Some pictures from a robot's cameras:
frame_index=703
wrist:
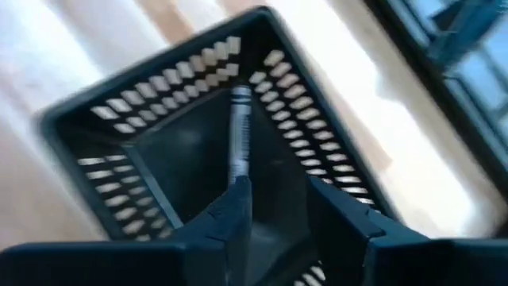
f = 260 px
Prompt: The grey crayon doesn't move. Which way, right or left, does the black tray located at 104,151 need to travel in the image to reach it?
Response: Right

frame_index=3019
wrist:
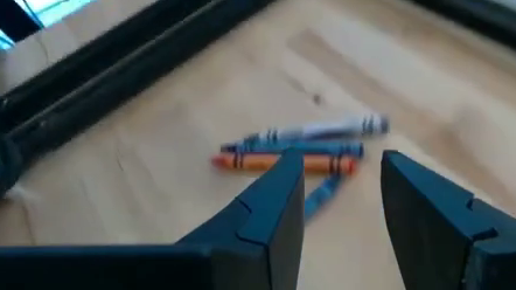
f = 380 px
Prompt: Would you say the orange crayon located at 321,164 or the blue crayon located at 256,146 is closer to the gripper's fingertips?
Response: The orange crayon

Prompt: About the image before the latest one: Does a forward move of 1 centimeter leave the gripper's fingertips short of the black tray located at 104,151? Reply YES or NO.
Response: YES

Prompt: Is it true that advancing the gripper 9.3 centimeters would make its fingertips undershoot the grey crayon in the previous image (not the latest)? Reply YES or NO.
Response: NO

